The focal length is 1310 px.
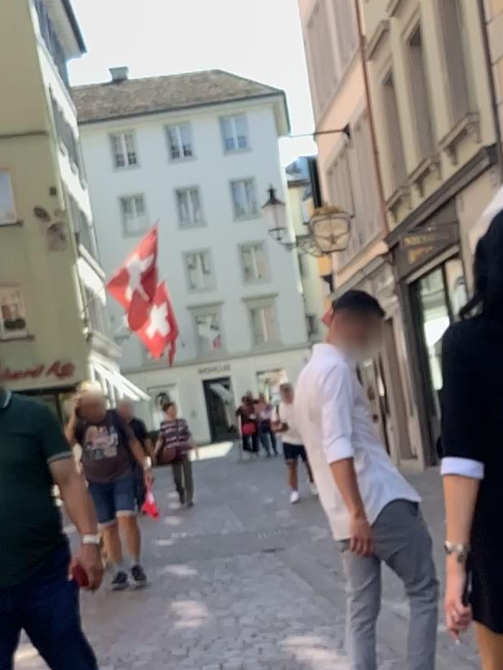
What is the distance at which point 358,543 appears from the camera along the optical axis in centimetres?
477

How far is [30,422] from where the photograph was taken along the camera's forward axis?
14.7 feet

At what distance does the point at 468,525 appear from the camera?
9.72 feet

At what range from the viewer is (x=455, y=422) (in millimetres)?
3009

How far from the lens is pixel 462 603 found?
3.00 metres

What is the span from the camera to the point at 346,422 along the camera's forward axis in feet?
16.1

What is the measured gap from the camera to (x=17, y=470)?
444 centimetres
